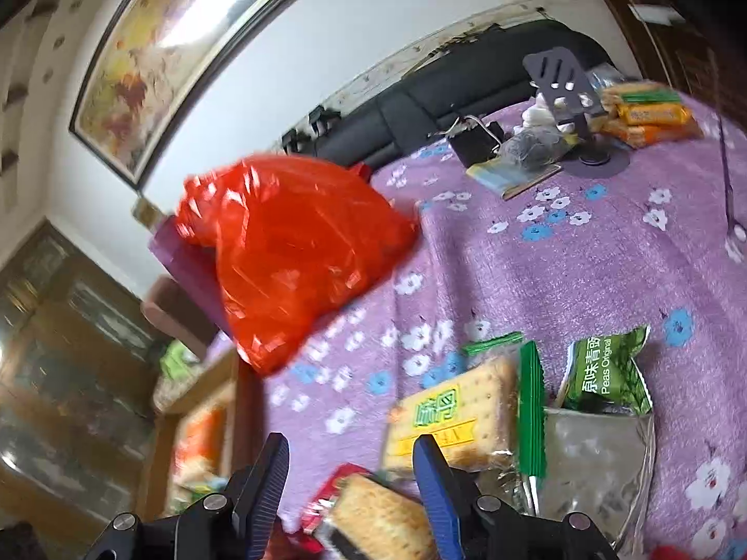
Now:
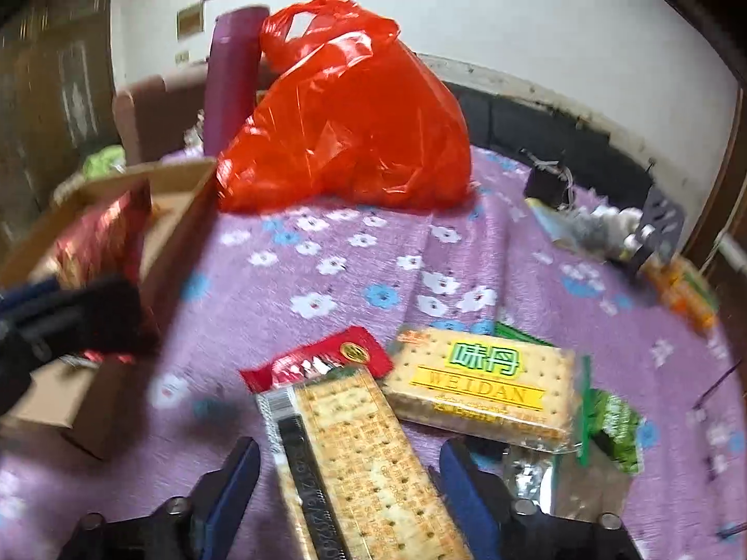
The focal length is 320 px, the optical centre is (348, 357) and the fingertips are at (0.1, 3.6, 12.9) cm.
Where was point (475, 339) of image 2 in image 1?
[428, 394]
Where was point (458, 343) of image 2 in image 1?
[418, 404]
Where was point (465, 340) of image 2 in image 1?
[422, 399]
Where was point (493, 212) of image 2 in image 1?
[433, 229]
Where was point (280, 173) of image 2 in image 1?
[275, 330]
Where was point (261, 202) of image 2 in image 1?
[281, 356]
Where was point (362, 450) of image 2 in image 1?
[368, 516]
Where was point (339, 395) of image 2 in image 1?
[348, 500]
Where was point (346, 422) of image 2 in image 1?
[357, 509]
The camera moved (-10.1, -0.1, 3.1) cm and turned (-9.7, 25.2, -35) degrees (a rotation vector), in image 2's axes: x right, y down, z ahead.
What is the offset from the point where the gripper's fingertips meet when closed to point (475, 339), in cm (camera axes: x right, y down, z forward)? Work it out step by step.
Match in image 1: (428, 394)
Lens distortion: small
With the camera's turn undone = (428, 394) rotated by (9.7, -25.2, 35) degrees = (274, 339)
Disparity in x = 274 - 475 = -201 px
Pixels from centre = 274 - 348 = -74 px
Depth = (focal length · move right - pixels from centre · move ahead) / disparity = (320 · (-10.1) - (-74) · 3.1) / (-201) = (-3232 - (-229.4)) / (-201) = -3002.6 / (-201) = 14.9 cm
Right of the camera ≈ 6.3 cm
Down from the camera ≈ -0.9 cm
Offset = (right, down, depth) - fingertips = (6.3, -0.9, 14.9) - (0.1, 3.6, 12.9) = (6.2, -4.5, 2.0) cm
Between the fingers? no
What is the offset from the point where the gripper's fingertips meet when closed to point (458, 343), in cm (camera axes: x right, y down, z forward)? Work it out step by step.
Match in image 1: (418, 404)
Lens distortion: small
With the camera's turn undone = (418, 404) rotated by (9.7, -25.2, 35) degrees = (260, 341)
Disparity in x = 260 - 458 = -198 px
Pixels from centre = 260 - 348 = -88 px
Depth = (focal length · move right - pixels from centre · move ahead) / disparity = (320 · (-10.1) - (-88) · 3.1) / (-198) = (-3232 - (-272.8)) / (-198) = -2959.2 / (-198) = 14.9 cm
Right of the camera ≈ 5.4 cm
Down from the camera ≈ -0.7 cm
Offset = (right, down, depth) - fingertips = (5.4, -0.7, 14.9) - (0.1, 3.6, 12.9) = (5.3, -4.3, 2.0) cm
Between the fingers? no
